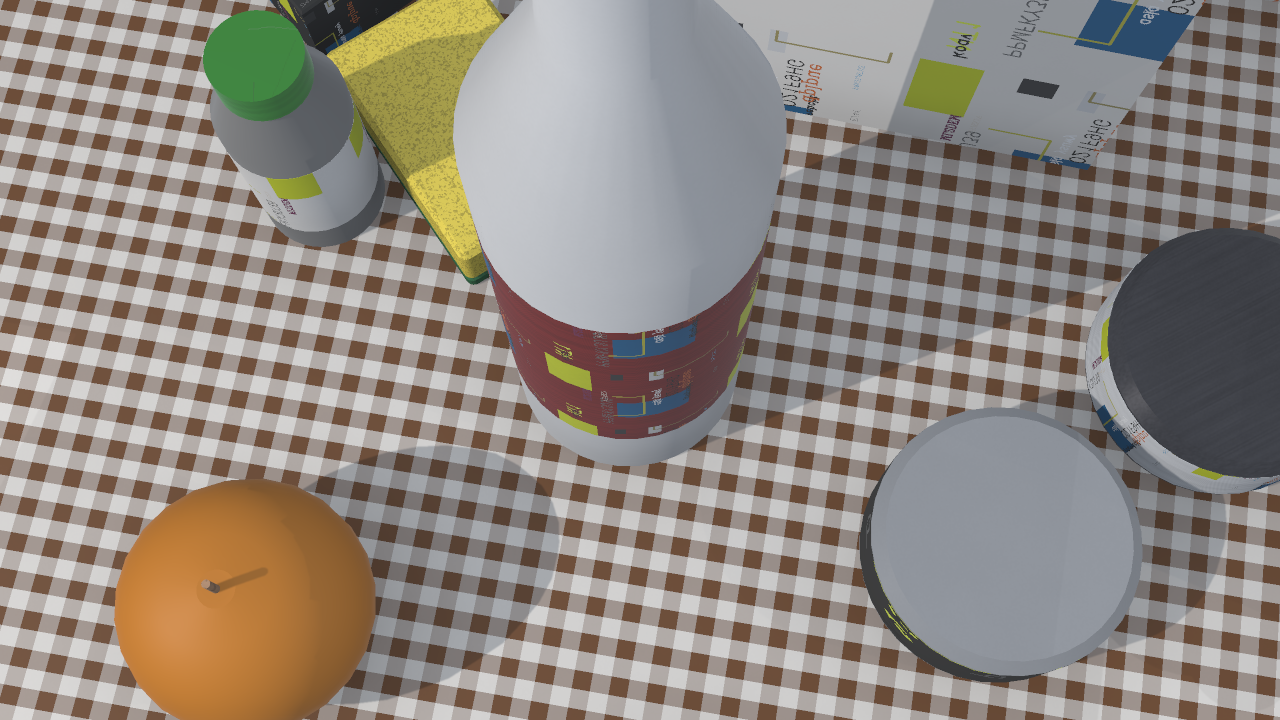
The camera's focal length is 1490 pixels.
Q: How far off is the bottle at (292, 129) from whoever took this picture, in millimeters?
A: 454 millimetres
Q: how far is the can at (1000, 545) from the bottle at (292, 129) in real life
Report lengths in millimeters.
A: 253 millimetres
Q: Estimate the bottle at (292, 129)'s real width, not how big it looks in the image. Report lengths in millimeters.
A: 41 millimetres
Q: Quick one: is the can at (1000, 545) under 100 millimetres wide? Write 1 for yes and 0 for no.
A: 1
